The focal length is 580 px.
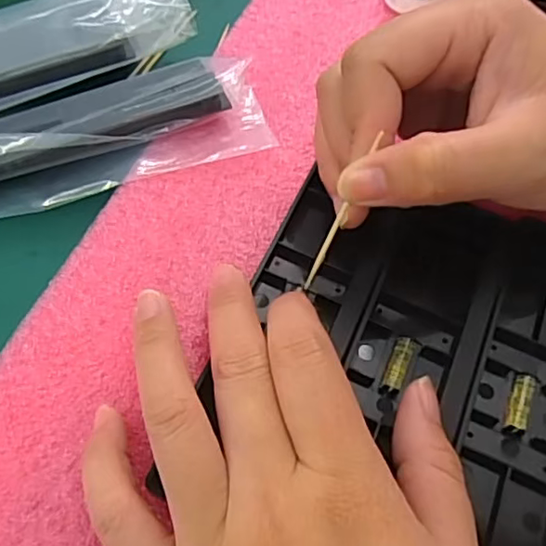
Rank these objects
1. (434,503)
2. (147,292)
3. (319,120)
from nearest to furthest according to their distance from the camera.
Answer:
1. (434,503)
2. (147,292)
3. (319,120)

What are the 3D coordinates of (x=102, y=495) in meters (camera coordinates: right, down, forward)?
(-0.047, 0.061, 0.154)

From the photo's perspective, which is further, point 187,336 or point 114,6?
point 114,6

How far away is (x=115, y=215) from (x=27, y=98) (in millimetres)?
79

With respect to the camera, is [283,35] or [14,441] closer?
[14,441]

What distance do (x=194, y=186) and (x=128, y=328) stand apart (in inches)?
2.81

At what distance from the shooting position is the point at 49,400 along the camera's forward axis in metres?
0.191

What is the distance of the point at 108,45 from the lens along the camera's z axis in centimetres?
27.6

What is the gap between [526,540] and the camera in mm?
188

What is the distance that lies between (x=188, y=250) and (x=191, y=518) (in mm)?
111

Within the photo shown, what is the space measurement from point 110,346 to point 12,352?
0.035 m

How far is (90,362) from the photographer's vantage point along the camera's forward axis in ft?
0.656

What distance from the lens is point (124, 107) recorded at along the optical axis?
25.1 cm

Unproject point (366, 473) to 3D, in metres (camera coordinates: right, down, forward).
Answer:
(0.023, 0.051, 0.151)

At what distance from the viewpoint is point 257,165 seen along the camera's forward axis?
25.8cm

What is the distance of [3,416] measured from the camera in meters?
0.185

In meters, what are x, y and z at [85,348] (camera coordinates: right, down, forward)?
(-0.068, 0.027, 0.202)

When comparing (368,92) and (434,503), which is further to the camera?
(368,92)

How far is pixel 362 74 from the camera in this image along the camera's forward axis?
194 millimetres

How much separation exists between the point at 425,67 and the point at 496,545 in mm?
152

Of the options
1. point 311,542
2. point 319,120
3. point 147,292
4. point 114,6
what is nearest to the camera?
point 311,542

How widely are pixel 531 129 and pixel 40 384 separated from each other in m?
0.179

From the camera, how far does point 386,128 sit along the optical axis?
0.199m
